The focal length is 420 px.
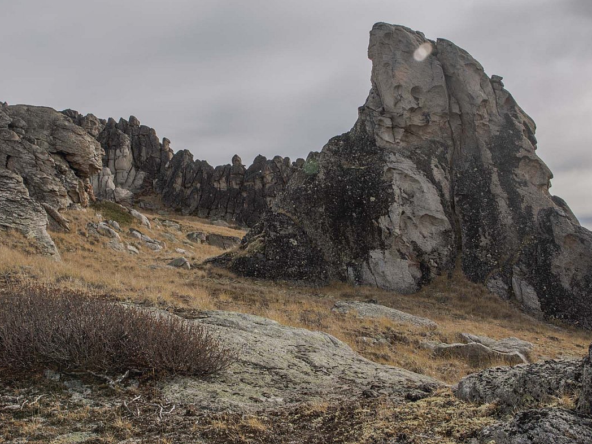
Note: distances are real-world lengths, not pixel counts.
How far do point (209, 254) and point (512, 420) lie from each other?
3110 centimetres

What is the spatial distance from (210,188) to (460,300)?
5605cm

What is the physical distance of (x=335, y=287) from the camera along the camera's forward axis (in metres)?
21.7

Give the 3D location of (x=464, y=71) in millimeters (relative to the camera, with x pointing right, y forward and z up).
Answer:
(10070, 26024, 9131)

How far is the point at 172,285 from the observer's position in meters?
14.8

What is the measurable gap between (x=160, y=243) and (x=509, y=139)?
24.1 meters

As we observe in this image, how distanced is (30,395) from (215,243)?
3890cm

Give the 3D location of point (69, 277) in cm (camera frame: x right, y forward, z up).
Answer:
(-693, 1260, -167)

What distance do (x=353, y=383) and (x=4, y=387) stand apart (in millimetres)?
4588

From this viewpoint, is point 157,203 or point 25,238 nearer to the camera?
point 25,238

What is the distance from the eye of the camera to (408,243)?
22858 mm

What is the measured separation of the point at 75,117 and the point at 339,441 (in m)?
83.9

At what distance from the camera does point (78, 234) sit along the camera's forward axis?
75.9 feet

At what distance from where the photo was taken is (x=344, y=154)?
2540cm

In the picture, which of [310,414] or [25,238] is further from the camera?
[25,238]

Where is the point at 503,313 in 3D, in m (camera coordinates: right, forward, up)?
(9.32, 20.26, -4.12)

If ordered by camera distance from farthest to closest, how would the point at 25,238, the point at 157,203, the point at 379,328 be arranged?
1. the point at 157,203
2. the point at 25,238
3. the point at 379,328

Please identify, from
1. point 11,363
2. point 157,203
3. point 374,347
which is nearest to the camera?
point 11,363

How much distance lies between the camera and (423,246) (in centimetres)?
2297

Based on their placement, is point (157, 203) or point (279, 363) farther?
point (157, 203)

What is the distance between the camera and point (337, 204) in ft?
78.3

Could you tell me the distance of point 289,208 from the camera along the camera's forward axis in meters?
24.3

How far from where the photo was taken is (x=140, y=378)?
561cm
